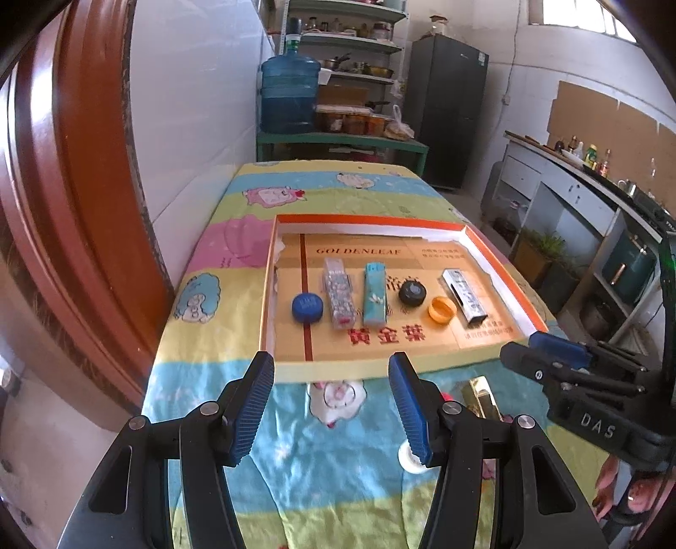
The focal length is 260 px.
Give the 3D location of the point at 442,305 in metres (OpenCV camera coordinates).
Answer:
(0.118, 0.017, 0.266)

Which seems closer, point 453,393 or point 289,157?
point 453,393

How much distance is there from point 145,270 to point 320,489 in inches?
9.96

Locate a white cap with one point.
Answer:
[408,459]

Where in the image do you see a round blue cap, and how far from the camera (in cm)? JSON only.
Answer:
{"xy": [306, 307], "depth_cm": 23.9}

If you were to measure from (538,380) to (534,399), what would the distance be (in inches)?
4.86

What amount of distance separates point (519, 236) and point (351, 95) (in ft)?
3.85

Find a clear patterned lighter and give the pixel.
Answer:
[338, 291]

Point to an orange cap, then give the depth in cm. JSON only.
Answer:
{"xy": [441, 309], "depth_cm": 26.7}

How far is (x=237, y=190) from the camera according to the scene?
487mm

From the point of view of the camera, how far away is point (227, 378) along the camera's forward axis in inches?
7.58

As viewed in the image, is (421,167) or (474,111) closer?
(421,167)

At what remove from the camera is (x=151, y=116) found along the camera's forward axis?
0.585 feet

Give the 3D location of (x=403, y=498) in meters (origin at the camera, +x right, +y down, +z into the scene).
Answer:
(0.048, 0.146, 0.133)

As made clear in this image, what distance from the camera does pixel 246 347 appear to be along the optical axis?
0.22 metres

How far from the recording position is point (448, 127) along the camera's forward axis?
176.4cm

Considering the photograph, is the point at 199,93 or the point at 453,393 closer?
the point at 453,393

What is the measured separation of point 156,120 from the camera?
19.0 cm

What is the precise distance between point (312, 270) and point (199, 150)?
28.4cm

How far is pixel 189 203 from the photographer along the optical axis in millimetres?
326

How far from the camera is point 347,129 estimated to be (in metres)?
1.06

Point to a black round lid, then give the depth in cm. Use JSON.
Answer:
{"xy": [412, 292], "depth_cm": 26.8}

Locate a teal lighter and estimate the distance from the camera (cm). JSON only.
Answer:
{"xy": [374, 292], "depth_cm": 26.2}
